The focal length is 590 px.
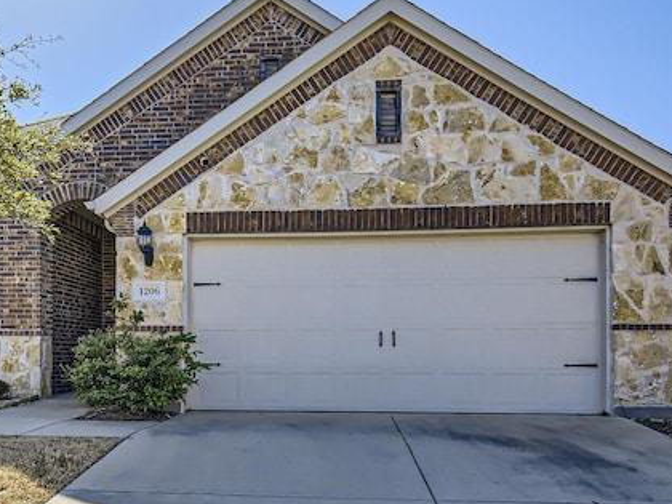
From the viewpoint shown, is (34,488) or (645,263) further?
(645,263)

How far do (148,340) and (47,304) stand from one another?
3077 millimetres

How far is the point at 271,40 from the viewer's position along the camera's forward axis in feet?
36.5

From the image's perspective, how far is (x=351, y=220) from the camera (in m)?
8.16

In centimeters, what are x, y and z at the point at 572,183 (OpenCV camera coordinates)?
(308, -89, 822)

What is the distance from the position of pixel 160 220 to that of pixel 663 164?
6670 millimetres

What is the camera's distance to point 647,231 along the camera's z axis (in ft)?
27.0

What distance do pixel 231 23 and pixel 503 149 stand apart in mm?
5733

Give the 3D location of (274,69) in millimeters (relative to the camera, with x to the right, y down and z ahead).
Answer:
(-1174, -3394, 11111)

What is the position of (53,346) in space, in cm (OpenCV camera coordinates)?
(-504, 167, 994)

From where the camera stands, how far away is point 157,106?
34.4ft

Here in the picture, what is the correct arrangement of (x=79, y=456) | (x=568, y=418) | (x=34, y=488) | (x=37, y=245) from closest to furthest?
(x=34, y=488) → (x=79, y=456) → (x=568, y=418) → (x=37, y=245)

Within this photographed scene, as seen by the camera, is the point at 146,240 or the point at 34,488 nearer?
the point at 34,488

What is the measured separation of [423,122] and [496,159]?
1.10 metres

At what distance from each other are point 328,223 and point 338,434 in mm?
2875

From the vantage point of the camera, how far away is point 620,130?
26.6 feet

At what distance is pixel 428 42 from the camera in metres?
8.34

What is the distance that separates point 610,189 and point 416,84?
290cm

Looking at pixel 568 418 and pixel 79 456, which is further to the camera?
pixel 568 418

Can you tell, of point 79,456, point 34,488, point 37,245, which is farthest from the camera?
point 37,245

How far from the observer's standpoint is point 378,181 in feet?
26.9

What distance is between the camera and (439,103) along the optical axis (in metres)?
8.31

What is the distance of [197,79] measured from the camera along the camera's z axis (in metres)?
10.8
